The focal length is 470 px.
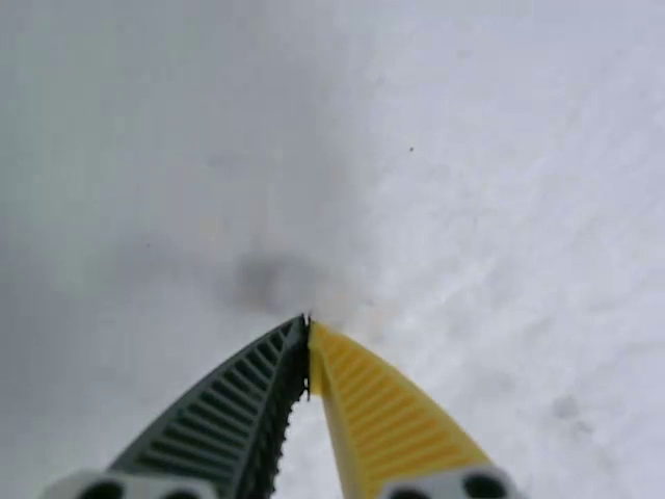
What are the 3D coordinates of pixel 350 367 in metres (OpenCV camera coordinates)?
(0.004, 0.027, 0.109)

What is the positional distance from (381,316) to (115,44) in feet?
0.326

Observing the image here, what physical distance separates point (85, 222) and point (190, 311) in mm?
36

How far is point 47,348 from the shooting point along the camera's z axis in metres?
0.130

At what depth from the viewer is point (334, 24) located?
12.0cm

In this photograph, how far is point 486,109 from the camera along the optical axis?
0.412ft

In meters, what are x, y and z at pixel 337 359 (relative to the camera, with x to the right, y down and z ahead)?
(0.001, 0.026, 0.112)

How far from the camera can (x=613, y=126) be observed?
128 millimetres

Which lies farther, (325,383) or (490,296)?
(490,296)

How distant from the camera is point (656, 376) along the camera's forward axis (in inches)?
5.51

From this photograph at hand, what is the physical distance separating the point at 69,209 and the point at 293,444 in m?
0.090

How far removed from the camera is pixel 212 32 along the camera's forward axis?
119 millimetres

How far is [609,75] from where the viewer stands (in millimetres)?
126

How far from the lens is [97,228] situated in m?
0.125

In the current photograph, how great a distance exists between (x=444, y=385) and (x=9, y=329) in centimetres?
12.2

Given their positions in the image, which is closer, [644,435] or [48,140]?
[48,140]

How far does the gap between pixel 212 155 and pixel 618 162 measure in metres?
0.110

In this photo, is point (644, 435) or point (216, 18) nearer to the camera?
point (216, 18)

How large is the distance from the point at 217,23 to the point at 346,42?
0.033 metres

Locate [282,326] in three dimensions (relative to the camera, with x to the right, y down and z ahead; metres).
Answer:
(-0.013, 0.019, 0.122)

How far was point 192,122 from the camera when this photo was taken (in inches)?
4.81
